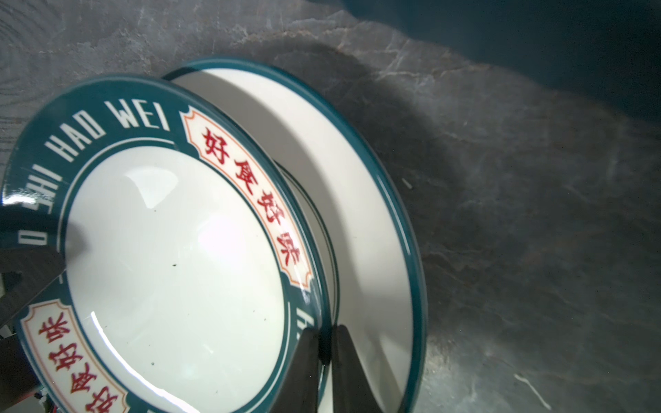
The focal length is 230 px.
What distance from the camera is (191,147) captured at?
0.351 feet

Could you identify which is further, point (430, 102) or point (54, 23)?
point (54, 23)

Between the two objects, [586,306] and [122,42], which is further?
[122,42]

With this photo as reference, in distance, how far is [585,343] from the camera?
3.31 inches

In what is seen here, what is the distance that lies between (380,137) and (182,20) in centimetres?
14.4

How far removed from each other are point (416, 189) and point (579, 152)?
0.053 metres

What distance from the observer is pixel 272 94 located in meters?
0.100

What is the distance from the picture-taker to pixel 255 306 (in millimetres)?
115

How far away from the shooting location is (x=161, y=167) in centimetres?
11.8

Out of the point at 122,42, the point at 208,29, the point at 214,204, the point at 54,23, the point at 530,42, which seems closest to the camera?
the point at 530,42

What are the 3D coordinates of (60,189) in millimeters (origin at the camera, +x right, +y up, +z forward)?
(-151, 8, 133)

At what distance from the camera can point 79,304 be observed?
152mm

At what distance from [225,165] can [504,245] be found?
12.0 centimetres

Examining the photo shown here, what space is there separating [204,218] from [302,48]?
9.3cm

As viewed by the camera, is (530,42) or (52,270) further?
(52,270)

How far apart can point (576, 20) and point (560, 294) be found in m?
0.088

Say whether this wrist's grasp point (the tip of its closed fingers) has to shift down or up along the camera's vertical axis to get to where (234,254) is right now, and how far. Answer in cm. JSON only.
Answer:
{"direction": "up", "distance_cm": 2.7}

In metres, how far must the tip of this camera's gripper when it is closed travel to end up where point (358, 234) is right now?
0.042

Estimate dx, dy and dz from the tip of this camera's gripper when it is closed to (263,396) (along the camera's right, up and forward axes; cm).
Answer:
(-2.9, -4.1, 2.4)

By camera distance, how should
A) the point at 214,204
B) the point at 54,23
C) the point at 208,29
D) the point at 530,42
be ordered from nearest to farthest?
the point at 530,42
the point at 214,204
the point at 208,29
the point at 54,23

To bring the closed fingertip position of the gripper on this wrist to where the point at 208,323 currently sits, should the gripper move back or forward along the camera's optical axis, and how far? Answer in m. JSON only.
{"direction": "forward", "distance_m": 0.033}

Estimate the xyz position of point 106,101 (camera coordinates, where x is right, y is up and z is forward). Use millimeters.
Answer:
(-98, 44, 105)

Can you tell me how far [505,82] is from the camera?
0.278 ft

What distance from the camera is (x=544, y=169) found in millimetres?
84

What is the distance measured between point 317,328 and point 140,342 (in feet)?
0.447

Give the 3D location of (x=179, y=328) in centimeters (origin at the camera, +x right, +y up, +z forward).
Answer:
(-8.5, -6.9, 13.7)

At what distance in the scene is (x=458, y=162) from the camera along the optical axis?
0.094 meters
